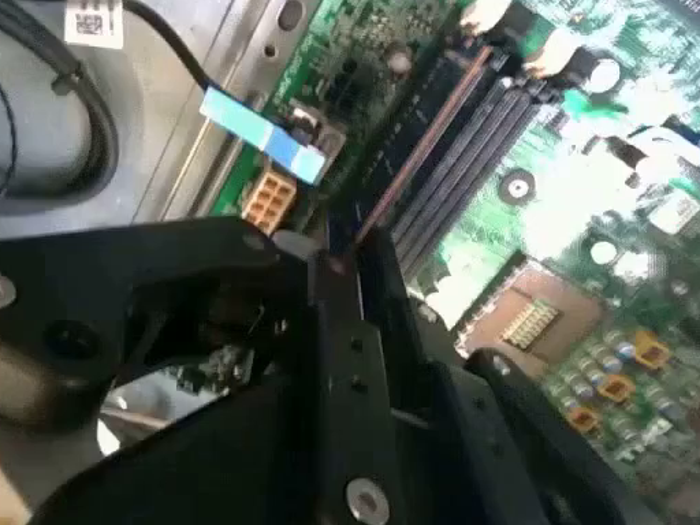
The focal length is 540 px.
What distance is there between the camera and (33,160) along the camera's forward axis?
172 millimetres

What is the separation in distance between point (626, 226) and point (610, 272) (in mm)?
18

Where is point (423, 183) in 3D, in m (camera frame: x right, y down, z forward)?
(0.022, -0.024, 0.164)

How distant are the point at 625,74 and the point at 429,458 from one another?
13.0 cm

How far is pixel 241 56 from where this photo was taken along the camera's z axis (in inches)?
6.27

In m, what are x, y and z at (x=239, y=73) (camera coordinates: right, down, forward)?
(-0.033, -0.056, 0.159)

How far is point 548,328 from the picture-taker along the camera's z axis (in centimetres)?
19.9

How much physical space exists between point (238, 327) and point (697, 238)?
0.162 m

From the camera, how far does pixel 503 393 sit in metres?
0.106

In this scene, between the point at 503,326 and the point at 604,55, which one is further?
the point at 503,326

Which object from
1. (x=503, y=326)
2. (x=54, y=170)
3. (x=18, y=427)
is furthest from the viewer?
(x=503, y=326)

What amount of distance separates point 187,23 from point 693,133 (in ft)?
0.503

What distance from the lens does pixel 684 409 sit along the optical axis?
0.226 meters

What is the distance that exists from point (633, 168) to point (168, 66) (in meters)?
0.146

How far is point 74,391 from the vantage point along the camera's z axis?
0.063m

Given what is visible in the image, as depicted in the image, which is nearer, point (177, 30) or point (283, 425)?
point (283, 425)

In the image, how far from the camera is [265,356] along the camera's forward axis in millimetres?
110

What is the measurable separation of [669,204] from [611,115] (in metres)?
0.039

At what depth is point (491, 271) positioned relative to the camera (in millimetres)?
187

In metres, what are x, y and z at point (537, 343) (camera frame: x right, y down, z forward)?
(0.069, 0.030, 0.203)

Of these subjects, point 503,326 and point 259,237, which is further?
point 503,326

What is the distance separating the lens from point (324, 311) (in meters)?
0.101

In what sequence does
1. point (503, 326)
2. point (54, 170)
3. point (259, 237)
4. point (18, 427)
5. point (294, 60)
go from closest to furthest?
1. point (18, 427)
2. point (259, 237)
3. point (294, 60)
4. point (54, 170)
5. point (503, 326)
